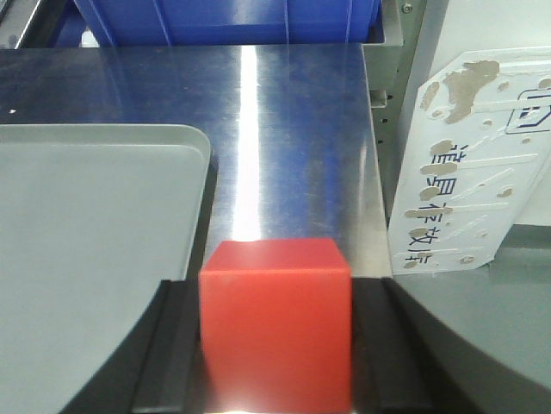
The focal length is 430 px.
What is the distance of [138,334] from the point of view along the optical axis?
9.1 centimetres

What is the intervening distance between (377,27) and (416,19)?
0.12 meters

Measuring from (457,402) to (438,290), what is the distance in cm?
113.6

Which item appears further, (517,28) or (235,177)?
(517,28)

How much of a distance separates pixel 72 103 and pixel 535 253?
1173 mm

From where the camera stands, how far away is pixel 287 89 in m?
0.42

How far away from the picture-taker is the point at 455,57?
0.68 meters

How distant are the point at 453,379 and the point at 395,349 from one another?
0.02m

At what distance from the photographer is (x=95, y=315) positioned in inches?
11.07

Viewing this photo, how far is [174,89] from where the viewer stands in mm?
434

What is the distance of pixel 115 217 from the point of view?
0.33 metres

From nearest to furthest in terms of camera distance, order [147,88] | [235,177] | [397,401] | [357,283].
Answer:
1. [397,401]
2. [357,283]
3. [235,177]
4. [147,88]

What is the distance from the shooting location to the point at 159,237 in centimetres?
31.6

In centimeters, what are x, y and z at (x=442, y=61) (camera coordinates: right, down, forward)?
(27.4, -21.5, 69.9)

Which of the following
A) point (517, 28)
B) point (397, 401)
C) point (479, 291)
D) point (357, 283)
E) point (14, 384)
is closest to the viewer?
point (397, 401)

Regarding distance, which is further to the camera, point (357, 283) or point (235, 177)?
point (235, 177)

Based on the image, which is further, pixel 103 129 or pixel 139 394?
pixel 103 129

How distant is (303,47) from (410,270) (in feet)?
2.67

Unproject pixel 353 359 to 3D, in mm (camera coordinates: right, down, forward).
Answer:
(18, 37, 96)

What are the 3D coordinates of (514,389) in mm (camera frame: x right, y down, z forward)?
(37, 30, 66)

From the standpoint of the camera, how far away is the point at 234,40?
491mm

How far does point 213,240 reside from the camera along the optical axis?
31.7 centimetres

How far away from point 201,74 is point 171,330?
0.39 metres
